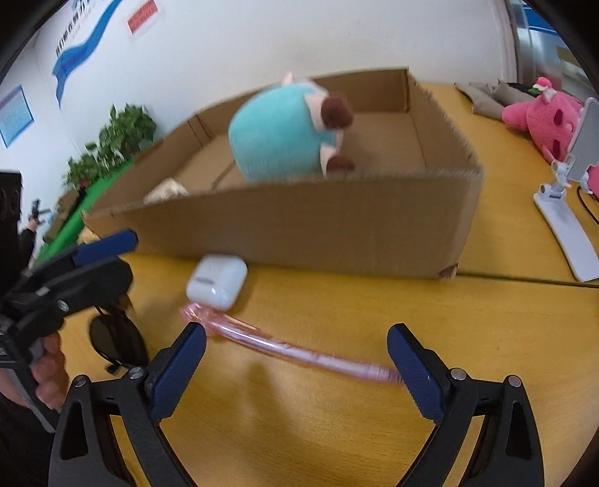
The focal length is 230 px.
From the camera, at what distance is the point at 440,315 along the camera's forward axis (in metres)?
0.117

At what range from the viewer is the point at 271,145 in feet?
0.511

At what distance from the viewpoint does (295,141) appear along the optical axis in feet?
0.487

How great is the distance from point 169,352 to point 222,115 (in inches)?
19.19

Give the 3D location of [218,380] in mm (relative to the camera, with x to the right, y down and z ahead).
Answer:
(-50, 79, 128)

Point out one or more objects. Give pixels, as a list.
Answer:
- phone stand (566, 235)

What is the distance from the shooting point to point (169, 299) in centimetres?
18.5

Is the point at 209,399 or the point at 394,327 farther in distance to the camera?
the point at 209,399

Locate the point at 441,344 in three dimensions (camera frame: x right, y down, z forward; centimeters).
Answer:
(8.3, 4.9, 10.6)

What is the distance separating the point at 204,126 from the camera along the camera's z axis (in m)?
0.433

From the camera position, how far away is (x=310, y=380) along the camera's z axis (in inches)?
4.61

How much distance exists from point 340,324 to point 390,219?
7.0cm

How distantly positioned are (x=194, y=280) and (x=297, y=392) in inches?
4.25

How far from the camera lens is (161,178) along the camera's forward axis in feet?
1.193

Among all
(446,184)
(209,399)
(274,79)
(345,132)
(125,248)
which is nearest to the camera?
(446,184)

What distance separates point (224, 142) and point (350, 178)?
418mm

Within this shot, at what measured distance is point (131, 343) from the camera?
0.144 m
